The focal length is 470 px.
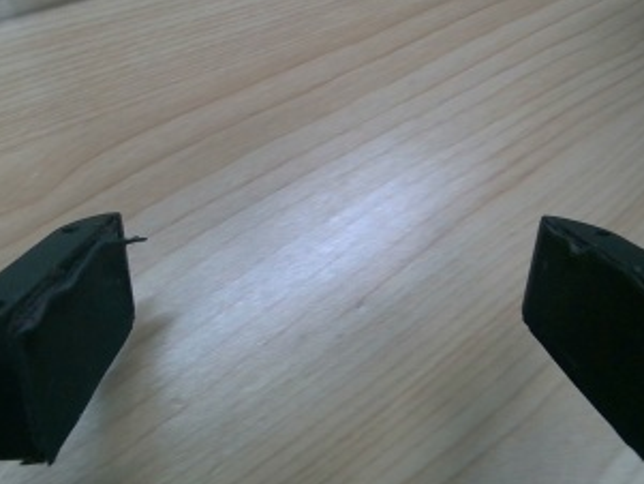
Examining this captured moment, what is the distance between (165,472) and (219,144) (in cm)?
8.8

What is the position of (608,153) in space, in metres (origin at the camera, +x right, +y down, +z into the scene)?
(0.098, -0.030, 0.163)

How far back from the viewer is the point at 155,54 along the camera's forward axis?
14.9cm

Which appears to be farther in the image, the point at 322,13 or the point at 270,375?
the point at 322,13

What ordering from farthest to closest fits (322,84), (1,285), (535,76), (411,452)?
(535,76), (322,84), (411,452), (1,285)

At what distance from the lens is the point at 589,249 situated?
0.070m

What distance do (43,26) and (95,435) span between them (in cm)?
12.9

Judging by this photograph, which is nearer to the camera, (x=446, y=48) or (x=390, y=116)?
(x=390, y=116)

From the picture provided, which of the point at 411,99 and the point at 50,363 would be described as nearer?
the point at 50,363

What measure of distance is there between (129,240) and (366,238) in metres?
0.062

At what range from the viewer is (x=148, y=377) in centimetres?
10.4

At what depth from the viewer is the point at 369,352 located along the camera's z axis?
11.6 cm

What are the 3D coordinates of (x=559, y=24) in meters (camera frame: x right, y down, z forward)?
(0.096, -0.088, 0.192)

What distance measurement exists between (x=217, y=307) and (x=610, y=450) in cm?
10.2

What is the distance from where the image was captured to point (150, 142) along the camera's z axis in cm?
13.3

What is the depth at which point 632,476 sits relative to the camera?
113 millimetres

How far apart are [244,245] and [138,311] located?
1.25 inches

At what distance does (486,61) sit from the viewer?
0.174 metres

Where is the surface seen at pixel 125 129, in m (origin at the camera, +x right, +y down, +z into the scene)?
(-0.058, -0.033, 0.133)

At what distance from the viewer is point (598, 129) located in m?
0.167

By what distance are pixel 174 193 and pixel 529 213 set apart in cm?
10.6

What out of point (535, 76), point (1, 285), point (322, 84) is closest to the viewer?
point (1, 285)

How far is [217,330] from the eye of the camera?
112 millimetres
